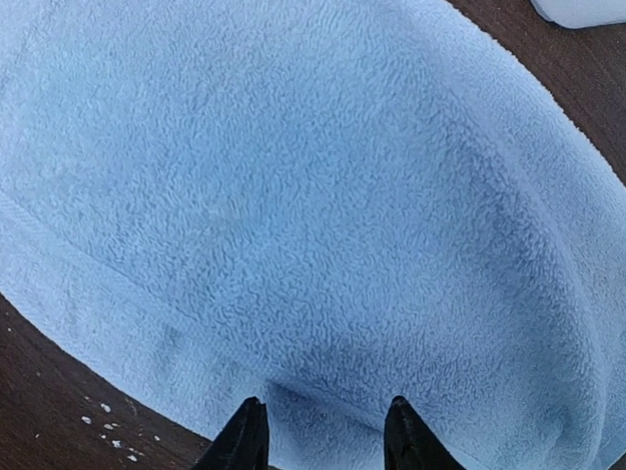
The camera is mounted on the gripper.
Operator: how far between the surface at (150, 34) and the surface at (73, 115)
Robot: It comes to 3.7 cm.
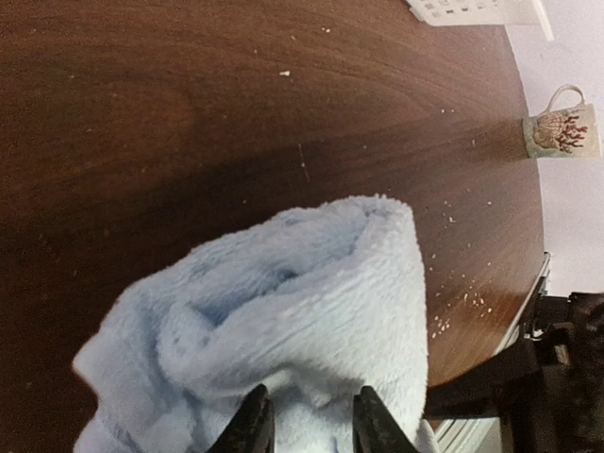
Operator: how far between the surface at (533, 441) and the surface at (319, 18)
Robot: It comes to 23.6 cm.
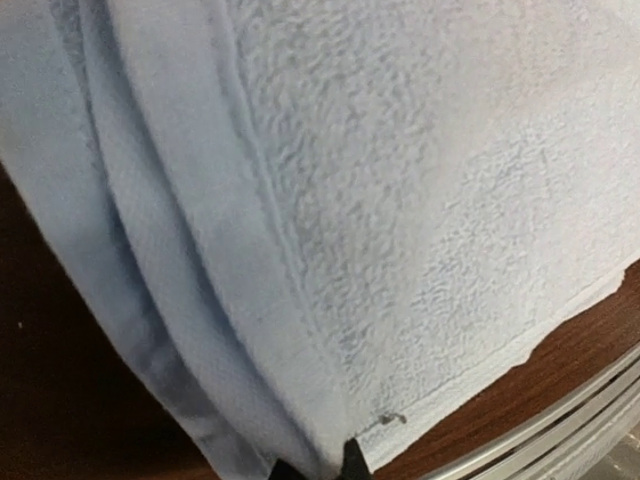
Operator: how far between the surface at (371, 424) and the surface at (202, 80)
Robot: It comes to 10.0 cm.
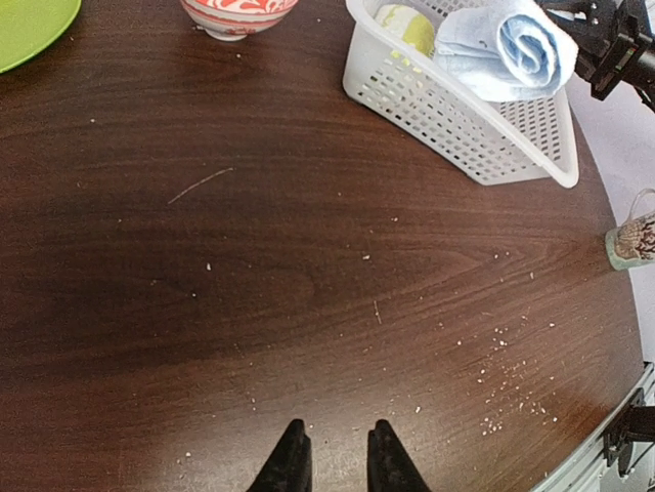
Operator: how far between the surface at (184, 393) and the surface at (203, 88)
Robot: It comes to 23.6 cm.
